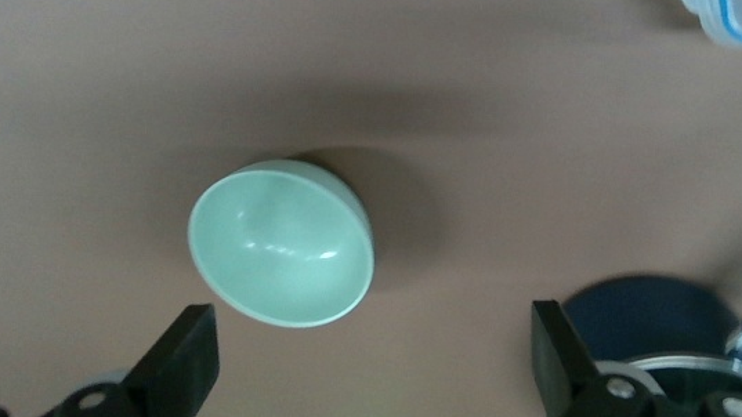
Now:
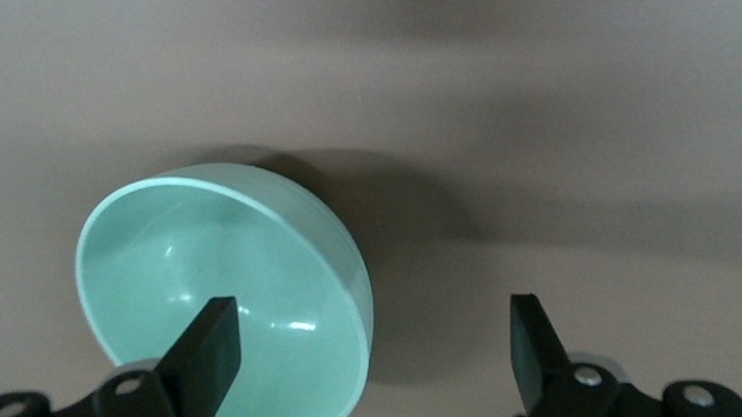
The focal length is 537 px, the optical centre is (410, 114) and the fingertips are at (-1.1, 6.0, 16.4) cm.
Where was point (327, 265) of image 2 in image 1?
[345, 209]
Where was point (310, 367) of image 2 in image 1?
[333, 279]
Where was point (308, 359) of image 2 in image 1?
[332, 274]
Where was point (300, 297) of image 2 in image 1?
[326, 237]
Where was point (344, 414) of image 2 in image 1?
[357, 301]
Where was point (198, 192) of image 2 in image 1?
[257, 177]
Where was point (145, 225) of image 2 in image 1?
[225, 202]
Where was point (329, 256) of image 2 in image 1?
[346, 202]
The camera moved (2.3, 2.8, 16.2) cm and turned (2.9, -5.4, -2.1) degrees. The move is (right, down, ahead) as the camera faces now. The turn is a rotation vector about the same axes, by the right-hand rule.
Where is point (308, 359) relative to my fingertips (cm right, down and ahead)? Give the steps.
In image 1: (332, 274)
Lens distortion: small
Without the rotation = (332, 274) rotated by (-2.9, 5.4, 2.1) degrees = (376, 300)
Shift in x = 376 - 308 = 68 px
Pixels from centre = 376 - 410 = -34 px
Depth = (focal length · move right - pixels from centre · move ahead) / shift = (537 · 2.3 - (-34) · 16.2) / 68 = (1235.1 - (-550.8)) / 68 = 1785.9 / 68 = 26.3 cm
Right of the camera ≈ -5.0 cm
Down from the camera ≈ 12.2 cm
Offset = (right, down, depth) - fingertips = (-5.0, 12.2, 26.3) - (-1.1, 6.0, 16.4) = (-3.9, 6.2, 9.9) cm
Is that point where the fingertips would close? no
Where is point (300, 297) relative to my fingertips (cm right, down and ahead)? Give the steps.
In image 1: (326, 237)
Lens distortion: small
Without the rotation = (326, 237) rotated by (-2.9, 5.4, 2.1) degrees = (372, 262)
Shift in x = 372 - 300 = 72 px
Pixels from centre = 372 - 410 = -38 px
Depth = (focal length · move right - pixels from centre · move ahead) / shift = (537 · 2.3 - (-38) · 16.2) / 72 = (1235.1 - (-615.6)) / 72 = 1850.7 / 72 = 25.7 cm
Right of the camera = (x - centre x) · depth / focal length = (300 - 410) · 25.7 / 537 = -5.3 cm
Down from the camera = (y - centre y) · depth / focal length = (297 - 114) · 25.7 / 537 = 8.8 cm
Offset = (right, down, depth) - fingertips = (-5.3, 8.8, 25.7) - (-1.1, 6.0, 16.4) = (-4.2, 2.8, 9.3) cm
Is that point where the fingertips would close? no
